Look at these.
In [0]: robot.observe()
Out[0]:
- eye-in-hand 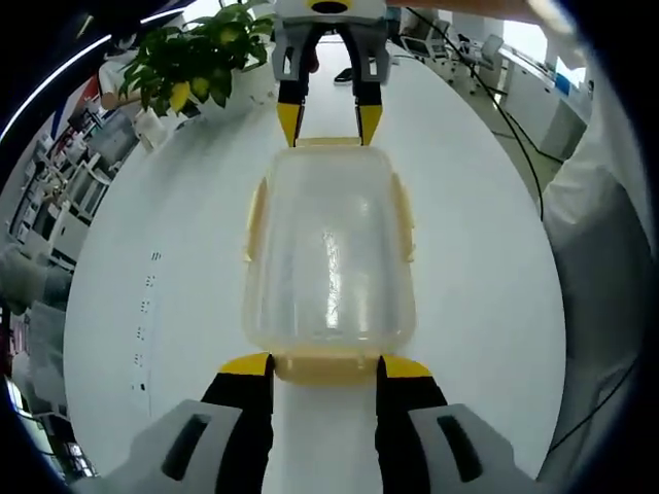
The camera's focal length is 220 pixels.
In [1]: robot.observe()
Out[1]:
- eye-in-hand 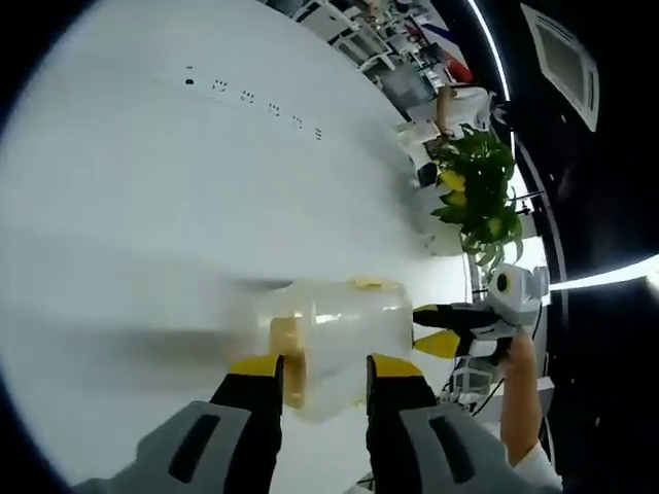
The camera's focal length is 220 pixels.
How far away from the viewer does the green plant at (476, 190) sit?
The depth is 14.4 inches.
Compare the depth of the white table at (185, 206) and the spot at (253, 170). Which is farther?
Farther: the spot at (253, 170)
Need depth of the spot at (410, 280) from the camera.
I'd say 17.3 inches.
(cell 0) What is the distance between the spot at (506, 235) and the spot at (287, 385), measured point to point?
Close to 11.9 inches.
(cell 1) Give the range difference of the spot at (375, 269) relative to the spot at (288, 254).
I'd say 4.6 inches.
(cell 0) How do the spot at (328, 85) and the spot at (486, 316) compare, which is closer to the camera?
The spot at (486, 316) is in front.
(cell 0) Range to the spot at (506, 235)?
It's roughly 8.0 inches from the lens.
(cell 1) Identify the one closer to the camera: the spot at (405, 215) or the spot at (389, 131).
The spot at (405, 215) is nearer the lens.
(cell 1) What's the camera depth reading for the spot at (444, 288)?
Close to 26.1 inches.
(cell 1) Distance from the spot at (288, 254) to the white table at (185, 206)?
About 4.4 inches.
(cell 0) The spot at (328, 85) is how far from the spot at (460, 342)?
They're about 22.5 inches apart.
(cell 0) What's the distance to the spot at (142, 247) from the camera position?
11.5 inches or so.
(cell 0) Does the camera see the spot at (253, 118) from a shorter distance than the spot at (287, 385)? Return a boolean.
False
